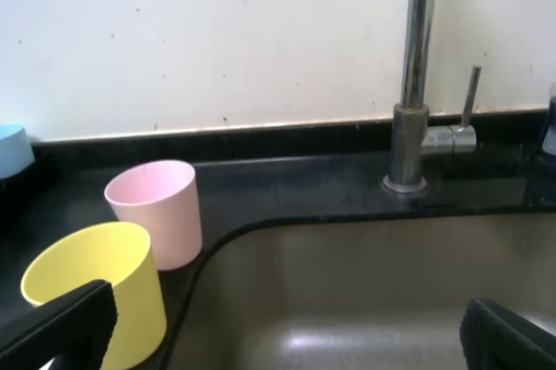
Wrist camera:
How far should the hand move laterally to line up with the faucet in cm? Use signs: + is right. +12.4
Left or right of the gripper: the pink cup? left
